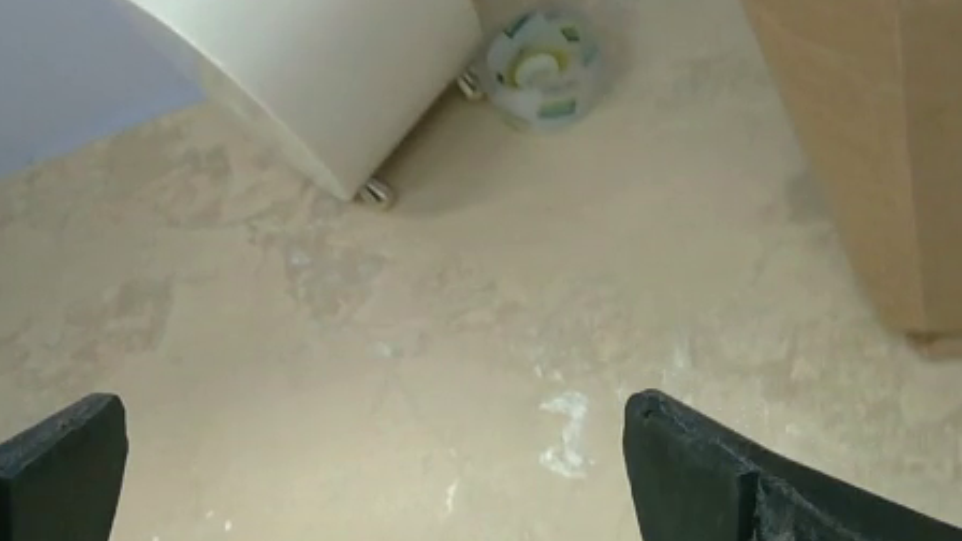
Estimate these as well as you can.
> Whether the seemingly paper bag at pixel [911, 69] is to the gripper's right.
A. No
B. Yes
B
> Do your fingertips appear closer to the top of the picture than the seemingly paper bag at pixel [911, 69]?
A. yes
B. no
B
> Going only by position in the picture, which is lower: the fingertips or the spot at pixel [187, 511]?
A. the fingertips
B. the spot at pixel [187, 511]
B
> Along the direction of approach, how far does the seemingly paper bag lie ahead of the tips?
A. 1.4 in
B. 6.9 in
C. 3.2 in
B
